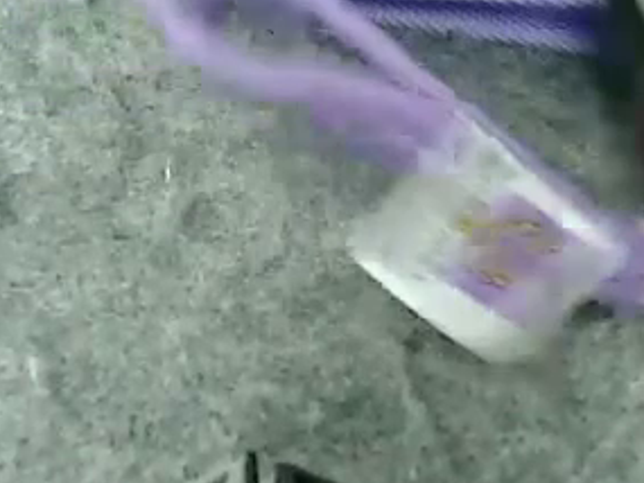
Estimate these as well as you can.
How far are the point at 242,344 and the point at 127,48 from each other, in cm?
Approximately 6.1 centimeters.
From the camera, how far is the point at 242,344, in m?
Approximately 0.170 meters.
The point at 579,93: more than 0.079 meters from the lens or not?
Yes.
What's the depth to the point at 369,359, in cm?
Approximately 17.0 centimeters.
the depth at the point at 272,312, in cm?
Approximately 17.2 centimeters.
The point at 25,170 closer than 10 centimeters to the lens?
No.
